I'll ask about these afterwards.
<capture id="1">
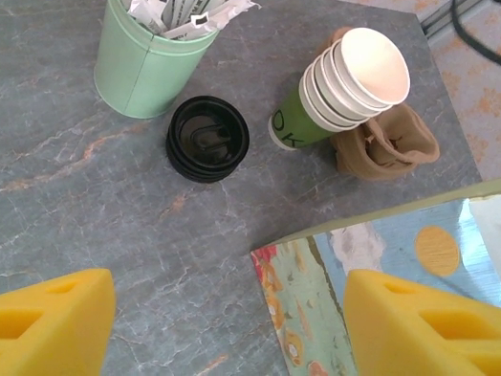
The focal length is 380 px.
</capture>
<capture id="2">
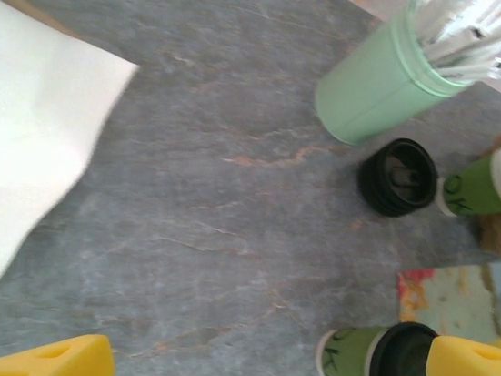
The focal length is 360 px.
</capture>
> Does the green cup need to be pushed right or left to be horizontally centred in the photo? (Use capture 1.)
Right
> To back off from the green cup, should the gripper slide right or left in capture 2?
Left
